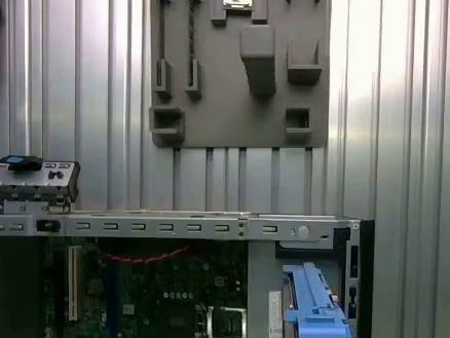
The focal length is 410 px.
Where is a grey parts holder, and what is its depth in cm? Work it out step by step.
Pixel: (229, 22)
Opposite edges: (152, 60), (328, 60)
Apparent size = 328 - 152 = 176 px
Actual size ≈ 20.3 cm
Depth = focal length × actual size / apparent size = 410 × 20.3 / 176 = 47.3 cm
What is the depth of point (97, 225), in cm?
31.8
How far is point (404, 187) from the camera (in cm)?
49.4
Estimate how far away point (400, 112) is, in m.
0.487
